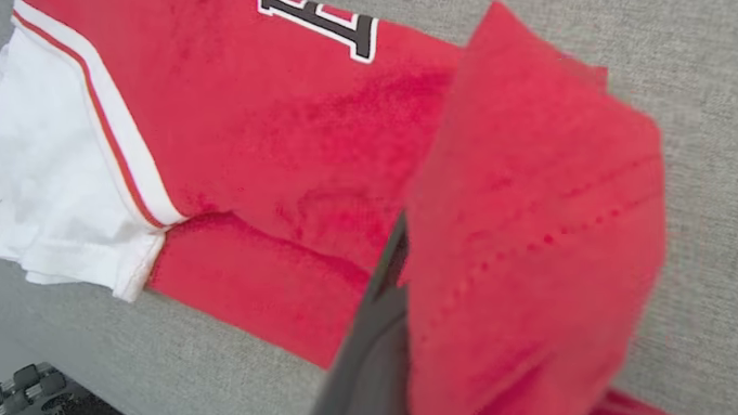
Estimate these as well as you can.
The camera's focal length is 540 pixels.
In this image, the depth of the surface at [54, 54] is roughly 28.0 cm.
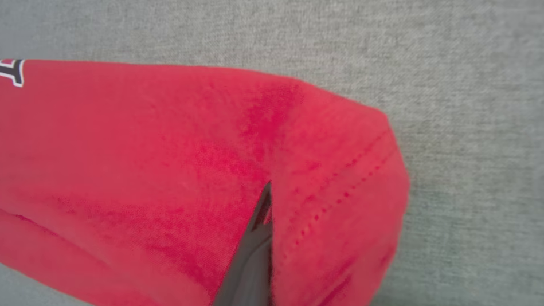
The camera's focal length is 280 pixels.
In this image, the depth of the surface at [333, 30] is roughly 11.1 cm.
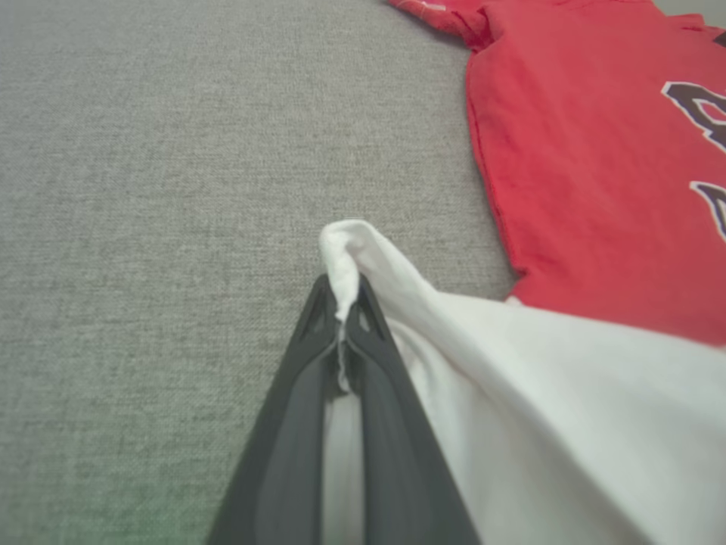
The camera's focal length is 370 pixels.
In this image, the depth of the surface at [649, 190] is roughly 14.5 cm.
